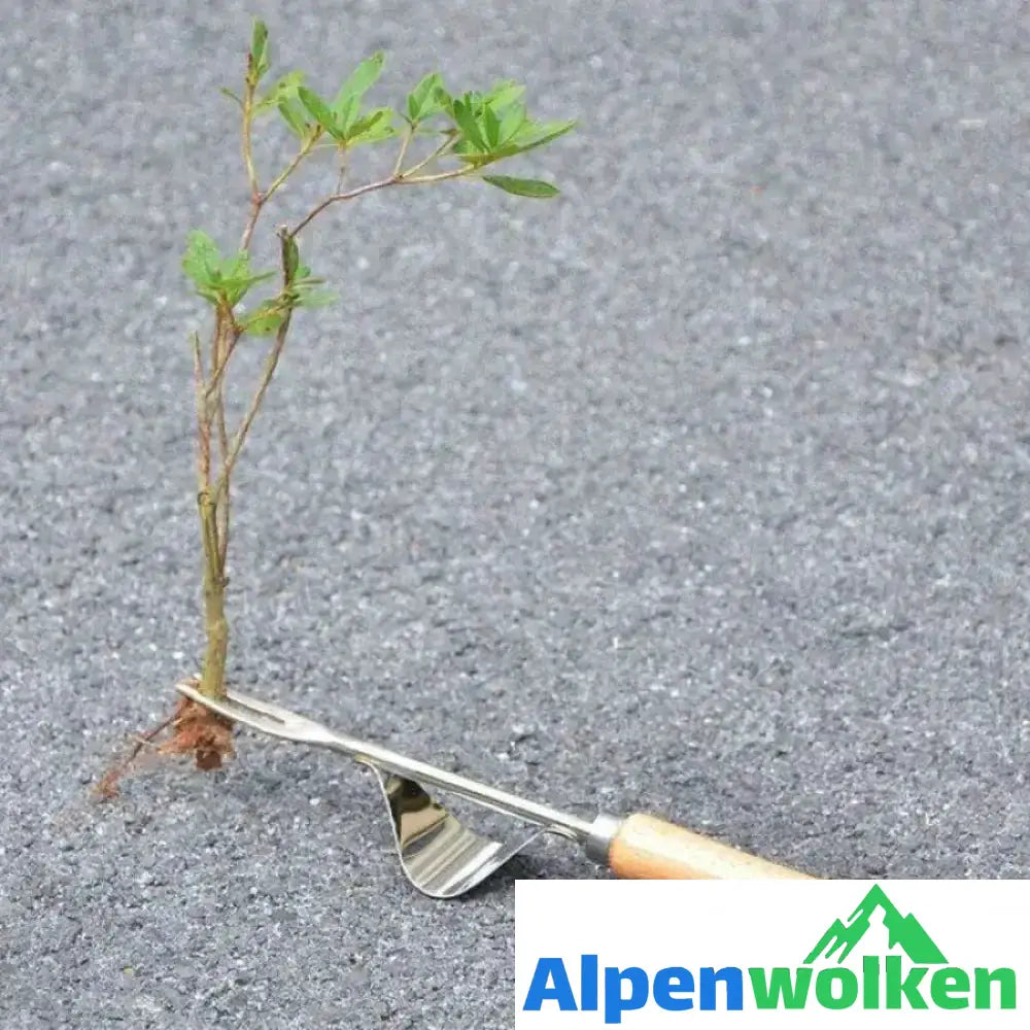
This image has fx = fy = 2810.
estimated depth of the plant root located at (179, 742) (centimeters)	111
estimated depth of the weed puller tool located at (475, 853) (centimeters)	106
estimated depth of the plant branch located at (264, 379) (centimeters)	103
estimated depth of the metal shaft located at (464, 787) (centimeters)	104
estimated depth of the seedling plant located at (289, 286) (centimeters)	100
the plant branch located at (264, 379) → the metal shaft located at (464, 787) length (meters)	0.17
